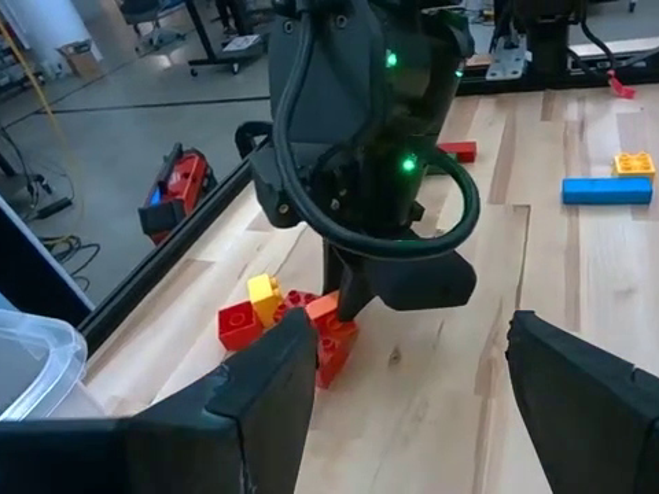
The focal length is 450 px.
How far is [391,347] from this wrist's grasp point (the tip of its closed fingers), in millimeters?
239

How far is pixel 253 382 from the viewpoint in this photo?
0.229 ft

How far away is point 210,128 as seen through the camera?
3.258m

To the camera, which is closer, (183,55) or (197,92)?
(197,92)

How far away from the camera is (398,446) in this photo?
0.277m

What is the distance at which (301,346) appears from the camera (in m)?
0.086

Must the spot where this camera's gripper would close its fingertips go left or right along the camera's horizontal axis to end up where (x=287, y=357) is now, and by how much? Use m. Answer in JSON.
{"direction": "left", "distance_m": 0.028}

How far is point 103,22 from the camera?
518.6cm

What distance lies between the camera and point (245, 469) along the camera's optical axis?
0.205 feet

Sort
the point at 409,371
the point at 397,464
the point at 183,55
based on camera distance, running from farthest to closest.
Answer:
the point at 183,55 → the point at 409,371 → the point at 397,464

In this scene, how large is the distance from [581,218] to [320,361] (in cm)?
27.1

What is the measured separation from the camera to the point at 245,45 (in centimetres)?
428.8

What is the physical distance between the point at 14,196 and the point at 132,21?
2863 mm

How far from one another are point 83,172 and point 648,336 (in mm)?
3504

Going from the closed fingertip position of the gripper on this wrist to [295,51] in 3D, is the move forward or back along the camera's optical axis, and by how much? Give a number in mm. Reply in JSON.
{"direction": "forward", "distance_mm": 94}

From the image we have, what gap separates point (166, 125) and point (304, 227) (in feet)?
11.119

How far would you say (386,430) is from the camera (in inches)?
11.34

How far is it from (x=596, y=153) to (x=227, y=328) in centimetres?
42.0

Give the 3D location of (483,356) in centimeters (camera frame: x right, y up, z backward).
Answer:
(11.1, -7.9, -31.0)

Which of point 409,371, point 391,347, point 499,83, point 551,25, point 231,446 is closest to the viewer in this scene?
point 231,446

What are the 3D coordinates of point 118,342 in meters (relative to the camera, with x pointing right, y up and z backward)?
(-0.193, -0.089, -0.429)

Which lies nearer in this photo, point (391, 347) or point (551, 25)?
point (391, 347)

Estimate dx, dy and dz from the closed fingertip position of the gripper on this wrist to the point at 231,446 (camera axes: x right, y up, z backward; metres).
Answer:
(-0.033, -0.005, 0.050)

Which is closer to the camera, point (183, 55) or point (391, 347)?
point (391, 347)

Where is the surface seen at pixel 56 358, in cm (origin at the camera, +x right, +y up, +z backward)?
(-11.4, -4.7, -19.7)

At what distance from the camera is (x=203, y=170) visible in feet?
6.218

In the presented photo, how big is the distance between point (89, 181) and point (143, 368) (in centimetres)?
302.2
